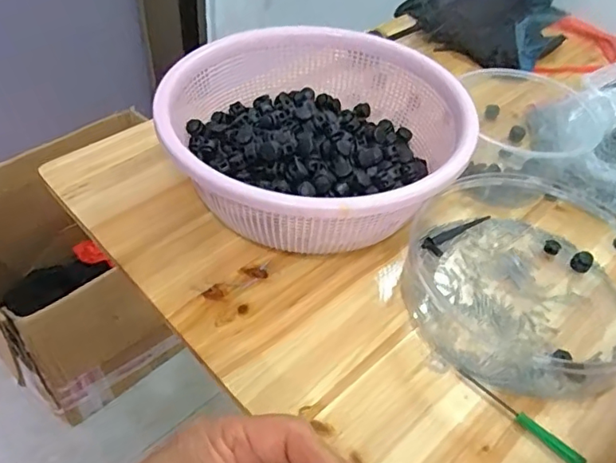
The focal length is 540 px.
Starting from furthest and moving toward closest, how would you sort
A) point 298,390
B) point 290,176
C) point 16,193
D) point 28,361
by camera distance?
point 16,193
point 28,361
point 290,176
point 298,390

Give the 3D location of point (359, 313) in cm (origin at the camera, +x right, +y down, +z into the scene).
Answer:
(4.2, 6.8, 44.9)

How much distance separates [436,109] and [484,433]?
36.5 cm

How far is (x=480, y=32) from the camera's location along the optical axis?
30.00 inches

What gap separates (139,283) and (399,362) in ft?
0.731

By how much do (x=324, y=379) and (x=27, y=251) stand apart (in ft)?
3.644

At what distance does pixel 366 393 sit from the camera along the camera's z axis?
40.0 centimetres

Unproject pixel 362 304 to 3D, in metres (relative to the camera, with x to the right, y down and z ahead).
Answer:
(0.046, 0.062, 0.456)

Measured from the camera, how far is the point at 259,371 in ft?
1.339

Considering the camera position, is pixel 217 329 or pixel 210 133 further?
pixel 210 133

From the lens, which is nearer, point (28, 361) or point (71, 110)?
point (28, 361)

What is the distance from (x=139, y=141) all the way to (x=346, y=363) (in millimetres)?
341

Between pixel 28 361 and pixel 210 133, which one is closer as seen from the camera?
pixel 210 133

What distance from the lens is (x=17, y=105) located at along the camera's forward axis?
4.004ft

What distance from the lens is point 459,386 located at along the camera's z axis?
0.405m

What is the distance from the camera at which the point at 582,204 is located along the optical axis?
0.555 metres

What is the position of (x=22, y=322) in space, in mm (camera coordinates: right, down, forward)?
(-460, 146, 861)

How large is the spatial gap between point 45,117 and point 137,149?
0.849 m

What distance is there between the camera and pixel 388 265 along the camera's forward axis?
0.483 m

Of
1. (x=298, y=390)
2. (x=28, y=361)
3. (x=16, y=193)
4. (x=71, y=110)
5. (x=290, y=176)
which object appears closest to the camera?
(x=298, y=390)

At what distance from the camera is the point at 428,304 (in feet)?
1.494

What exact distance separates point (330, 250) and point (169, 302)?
14.2 cm

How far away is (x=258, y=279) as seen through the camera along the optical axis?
0.468m
